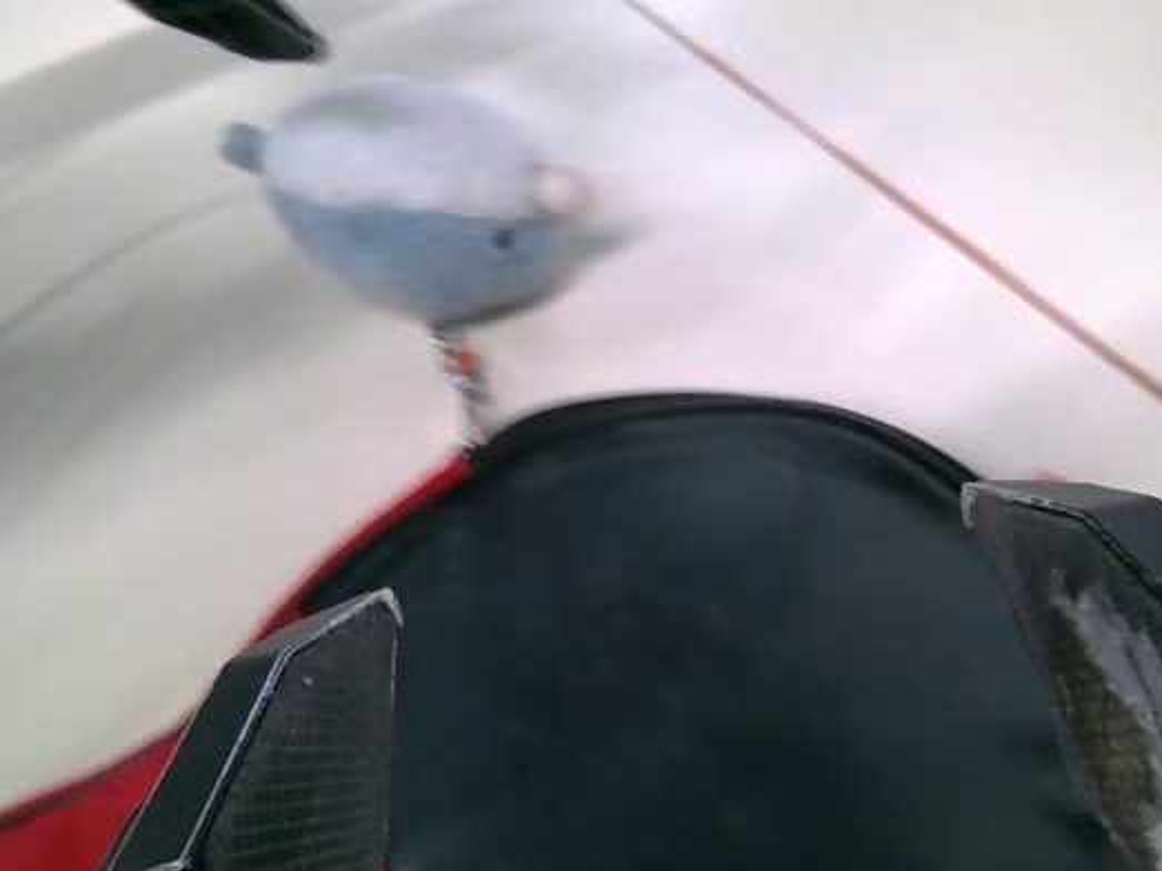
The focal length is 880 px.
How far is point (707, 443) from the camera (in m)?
0.223
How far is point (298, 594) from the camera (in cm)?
20.4
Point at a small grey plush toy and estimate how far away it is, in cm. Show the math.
Pixel: (405, 183)
Edges: (301, 105), (547, 292)
Apparent size = sqrt((547 - 301)^2 + (292 - 105)^2) = 309 px
Actual size: about 8.9 cm
Distance from the camera = focal length * actual size / apparent size = 880 * 8.9 / 309 = 25.3 cm
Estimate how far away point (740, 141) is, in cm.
30.4
